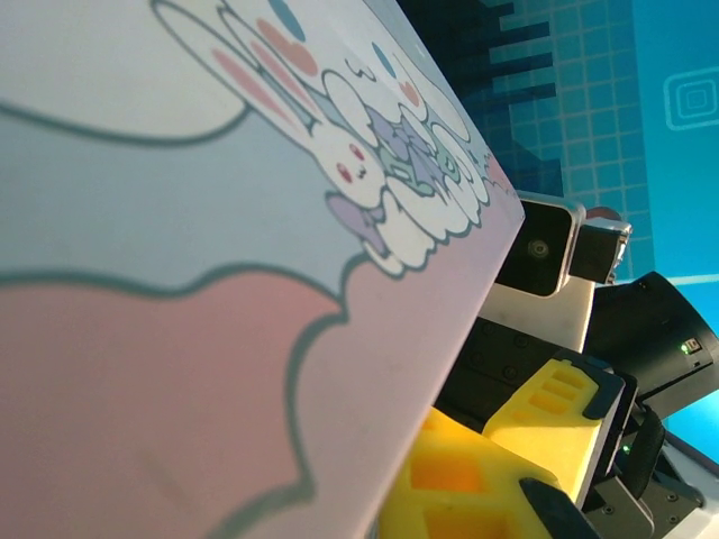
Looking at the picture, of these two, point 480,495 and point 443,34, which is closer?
point 480,495

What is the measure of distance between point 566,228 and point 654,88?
569 mm

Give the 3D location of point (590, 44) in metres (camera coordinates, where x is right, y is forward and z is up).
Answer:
(0.325, 0.608, 0.316)

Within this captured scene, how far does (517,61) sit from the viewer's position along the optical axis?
63.1cm

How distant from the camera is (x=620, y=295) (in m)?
0.245

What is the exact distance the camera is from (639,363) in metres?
0.231

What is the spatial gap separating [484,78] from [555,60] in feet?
0.327

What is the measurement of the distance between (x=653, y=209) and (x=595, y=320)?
18.50 inches

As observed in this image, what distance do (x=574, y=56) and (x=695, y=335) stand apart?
532 mm

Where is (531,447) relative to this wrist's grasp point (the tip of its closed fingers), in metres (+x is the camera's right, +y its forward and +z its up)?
(0.048, 0.032, -0.017)

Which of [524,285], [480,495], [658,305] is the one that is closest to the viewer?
[480,495]

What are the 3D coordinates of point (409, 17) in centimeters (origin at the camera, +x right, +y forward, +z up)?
(7.6, 65.7, 38.1)

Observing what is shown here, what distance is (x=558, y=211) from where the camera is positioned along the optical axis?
0.185 meters

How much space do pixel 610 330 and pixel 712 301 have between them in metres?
0.505

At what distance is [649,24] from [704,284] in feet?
1.201

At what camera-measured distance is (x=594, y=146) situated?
61.8 cm

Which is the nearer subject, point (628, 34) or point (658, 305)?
point (658, 305)

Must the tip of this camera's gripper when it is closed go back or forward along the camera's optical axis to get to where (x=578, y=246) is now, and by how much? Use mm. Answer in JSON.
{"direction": "forward", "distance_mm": 97}

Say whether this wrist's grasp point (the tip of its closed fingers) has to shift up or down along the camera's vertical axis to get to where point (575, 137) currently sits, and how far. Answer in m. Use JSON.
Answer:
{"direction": "up", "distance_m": 0.223}

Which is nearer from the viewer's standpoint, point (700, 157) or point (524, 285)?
point (524, 285)

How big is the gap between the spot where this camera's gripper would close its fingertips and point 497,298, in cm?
13.3

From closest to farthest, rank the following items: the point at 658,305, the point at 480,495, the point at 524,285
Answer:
the point at 480,495, the point at 524,285, the point at 658,305

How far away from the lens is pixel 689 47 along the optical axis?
22.95 inches

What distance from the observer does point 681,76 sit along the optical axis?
0.588 meters

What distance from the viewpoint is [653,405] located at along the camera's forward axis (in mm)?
241

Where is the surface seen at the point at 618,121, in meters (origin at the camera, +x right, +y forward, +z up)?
(0.364, 0.609, 0.207)

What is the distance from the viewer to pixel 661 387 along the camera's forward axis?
0.235 meters
